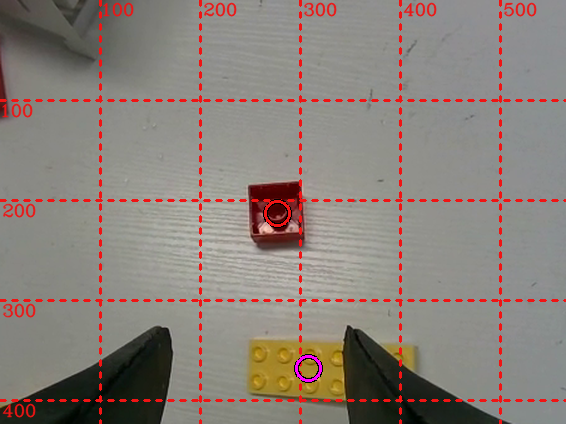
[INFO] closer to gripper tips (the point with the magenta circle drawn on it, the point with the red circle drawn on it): point with the magenta circle drawn on it
